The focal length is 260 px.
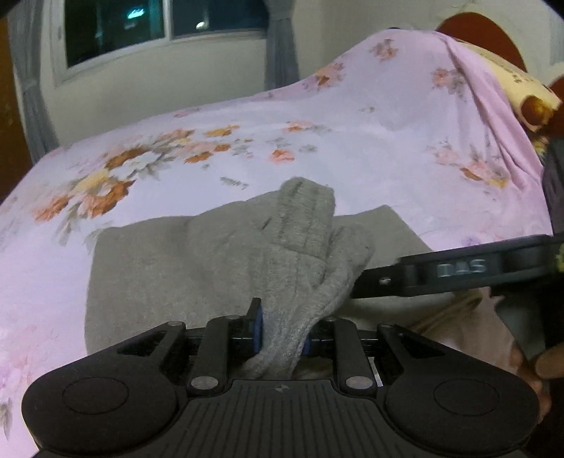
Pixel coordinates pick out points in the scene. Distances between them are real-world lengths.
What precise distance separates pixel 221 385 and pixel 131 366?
28 mm

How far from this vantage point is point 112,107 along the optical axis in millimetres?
1357

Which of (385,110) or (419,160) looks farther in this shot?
(385,110)

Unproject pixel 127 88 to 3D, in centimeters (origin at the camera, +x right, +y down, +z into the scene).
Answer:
(-105.8, -106.2, 134.0)

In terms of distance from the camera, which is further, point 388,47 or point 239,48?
point 239,48

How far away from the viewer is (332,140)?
558 millimetres

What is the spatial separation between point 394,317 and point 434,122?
620 mm

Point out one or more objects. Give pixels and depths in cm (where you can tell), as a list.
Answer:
- floral bedsheet (212, 169): 45.7 cm
- grey pants (169, 268)

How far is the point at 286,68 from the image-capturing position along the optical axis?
5.361 ft

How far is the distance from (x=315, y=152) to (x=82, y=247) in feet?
1.496

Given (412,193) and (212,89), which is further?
(212,89)

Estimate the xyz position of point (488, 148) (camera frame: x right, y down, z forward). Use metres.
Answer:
(0.507, -0.237, 0.471)

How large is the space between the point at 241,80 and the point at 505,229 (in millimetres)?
1920

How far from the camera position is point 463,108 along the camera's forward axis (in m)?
0.491

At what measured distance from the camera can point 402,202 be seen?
0.369m

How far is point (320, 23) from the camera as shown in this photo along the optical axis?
155.2cm

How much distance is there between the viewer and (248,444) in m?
0.041

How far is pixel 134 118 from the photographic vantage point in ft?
4.837
